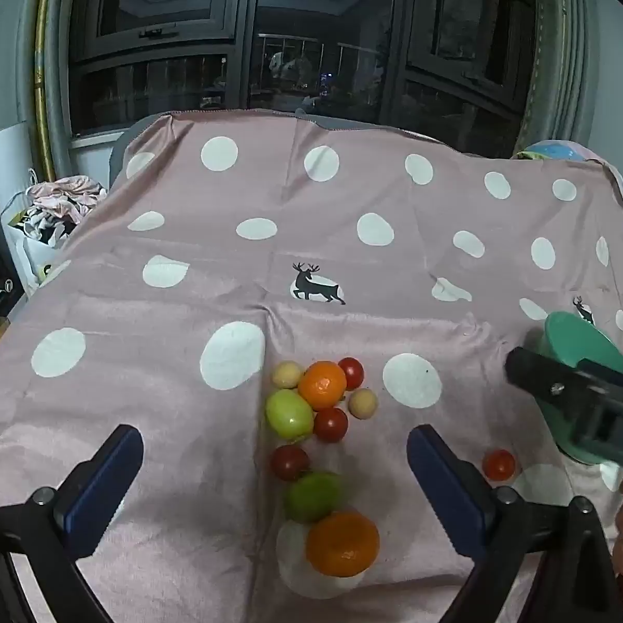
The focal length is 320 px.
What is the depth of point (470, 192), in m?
0.503
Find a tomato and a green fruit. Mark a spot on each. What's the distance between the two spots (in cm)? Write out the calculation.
Tomato: pixel (331, 420), depth ≈ 23.8 cm
Green fruit: pixel (288, 411), depth ≈ 23.3 cm
Gap in the image plane ≈ 3.5 cm
Depth gap = 23.8 - 23.3 = 0.5 cm
Distance = sqrt(gap in the image plane^2 + depth gap^2) = sqrt(3.5^2 + 0.5^2) = 3.5 cm
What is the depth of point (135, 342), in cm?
31.3
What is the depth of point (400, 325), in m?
0.319
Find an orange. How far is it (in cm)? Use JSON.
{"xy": [343, 544], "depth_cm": 15.4}
